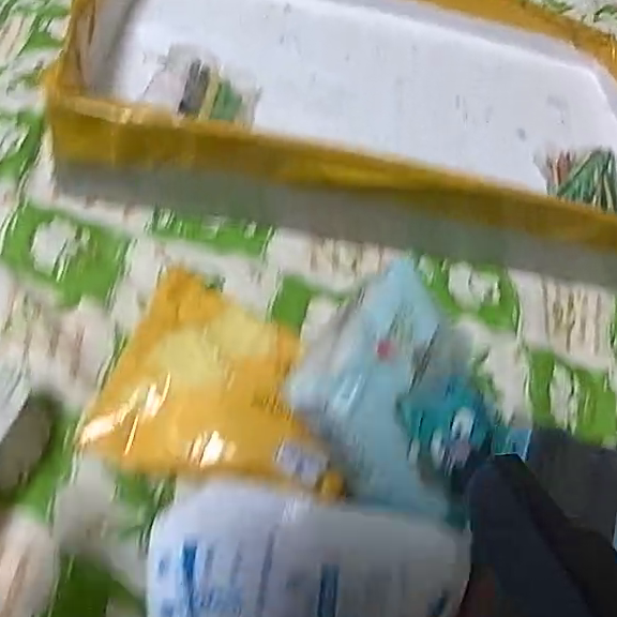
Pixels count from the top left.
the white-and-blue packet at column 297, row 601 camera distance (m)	0.132
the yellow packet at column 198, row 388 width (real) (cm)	6.6
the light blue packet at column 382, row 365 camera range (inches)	6.2
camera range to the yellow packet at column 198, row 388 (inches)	6.6
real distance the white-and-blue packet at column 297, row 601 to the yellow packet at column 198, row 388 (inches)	2.4
